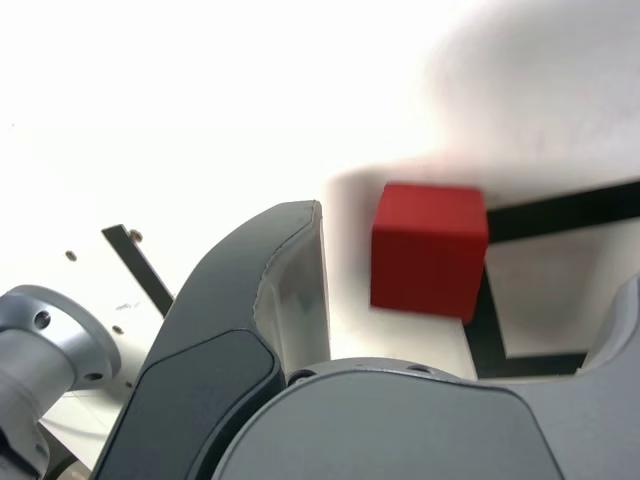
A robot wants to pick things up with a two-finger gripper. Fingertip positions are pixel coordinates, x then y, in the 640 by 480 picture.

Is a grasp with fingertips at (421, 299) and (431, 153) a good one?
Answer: Yes

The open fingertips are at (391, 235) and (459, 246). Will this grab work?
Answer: No

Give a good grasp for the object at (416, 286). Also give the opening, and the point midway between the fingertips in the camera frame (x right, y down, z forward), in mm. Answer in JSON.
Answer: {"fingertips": [[355, 227], [503, 241]], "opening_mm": 61, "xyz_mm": [46, -3, 166]}

